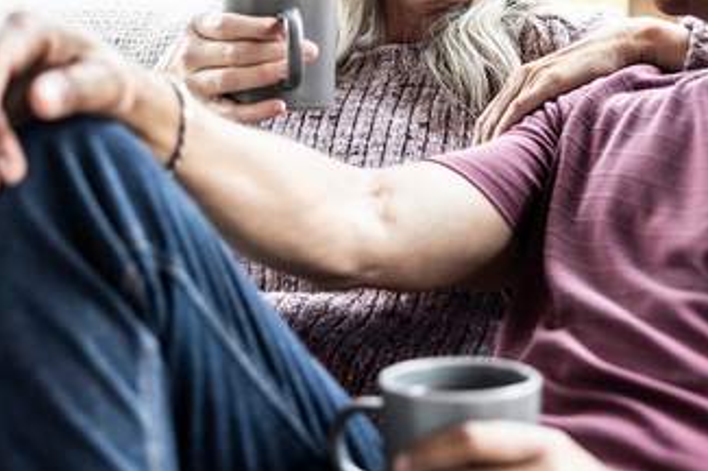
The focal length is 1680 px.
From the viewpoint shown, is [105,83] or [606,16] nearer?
[105,83]

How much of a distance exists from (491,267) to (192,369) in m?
0.47

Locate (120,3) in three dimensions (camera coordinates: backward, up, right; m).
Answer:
(-2.10, 0.29, -0.29)

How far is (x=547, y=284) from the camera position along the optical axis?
146cm

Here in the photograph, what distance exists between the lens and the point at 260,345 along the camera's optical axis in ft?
3.80

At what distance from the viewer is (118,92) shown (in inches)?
47.4

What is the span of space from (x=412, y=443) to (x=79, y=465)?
0.22 metres

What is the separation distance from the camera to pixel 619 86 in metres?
1.58

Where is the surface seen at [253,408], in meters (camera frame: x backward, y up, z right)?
(-1.15, -0.12, -0.07)

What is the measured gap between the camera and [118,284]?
1080 millimetres

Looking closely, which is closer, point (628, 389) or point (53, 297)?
point (53, 297)

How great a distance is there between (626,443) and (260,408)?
0.94 ft

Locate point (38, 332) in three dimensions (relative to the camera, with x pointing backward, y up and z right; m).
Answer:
(-1.06, -0.06, -0.19)

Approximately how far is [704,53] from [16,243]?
0.79 m

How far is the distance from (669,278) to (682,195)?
8 centimetres

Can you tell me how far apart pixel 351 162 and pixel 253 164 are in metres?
0.41

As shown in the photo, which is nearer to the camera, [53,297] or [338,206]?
[53,297]

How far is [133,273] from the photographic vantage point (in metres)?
1.08

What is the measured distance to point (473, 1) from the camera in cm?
187

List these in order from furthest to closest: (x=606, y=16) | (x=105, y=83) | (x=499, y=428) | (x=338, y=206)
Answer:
(x=606, y=16)
(x=338, y=206)
(x=105, y=83)
(x=499, y=428)

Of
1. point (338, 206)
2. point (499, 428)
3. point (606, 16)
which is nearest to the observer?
point (499, 428)

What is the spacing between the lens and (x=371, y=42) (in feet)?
6.36

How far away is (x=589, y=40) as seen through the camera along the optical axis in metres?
1.66
